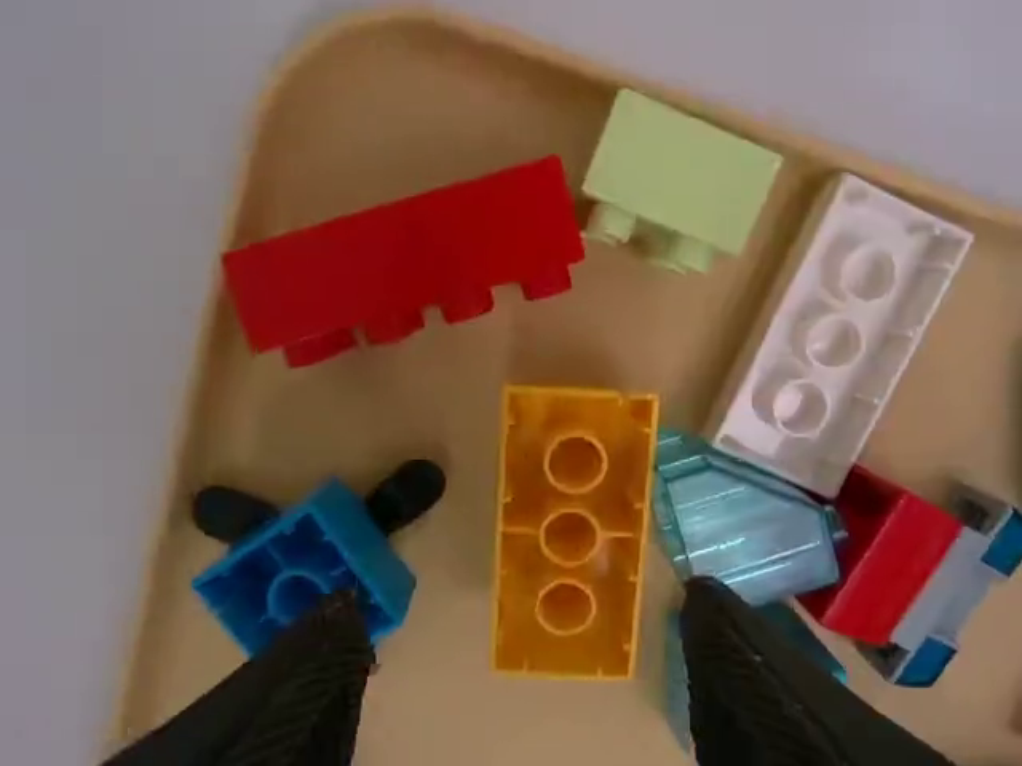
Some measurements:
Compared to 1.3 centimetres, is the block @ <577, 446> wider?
yes
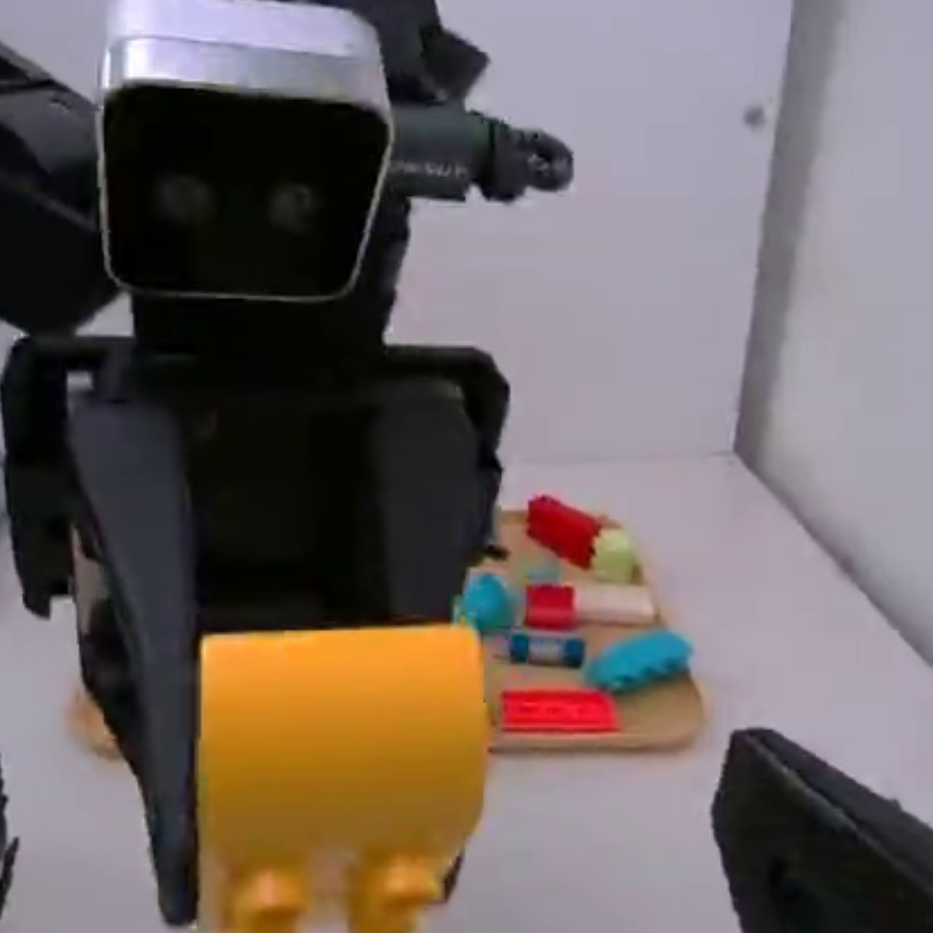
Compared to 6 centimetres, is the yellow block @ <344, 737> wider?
no
